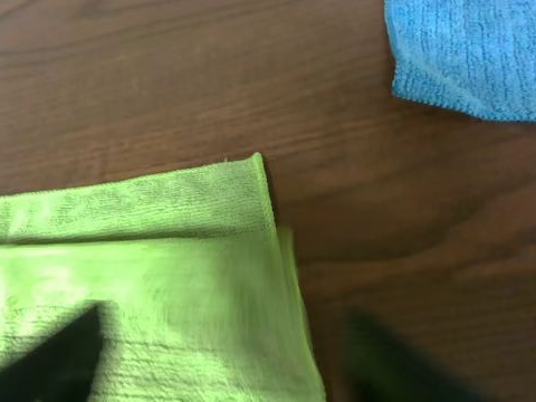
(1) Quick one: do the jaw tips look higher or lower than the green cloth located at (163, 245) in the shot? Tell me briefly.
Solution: In the shot, the jaw tips appear lower than the green cloth located at (163, 245).
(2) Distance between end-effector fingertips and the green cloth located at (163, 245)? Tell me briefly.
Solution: 0.09 m away.
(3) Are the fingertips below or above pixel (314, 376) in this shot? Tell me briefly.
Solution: In the shot, the fingertips are above pixel (314, 376).
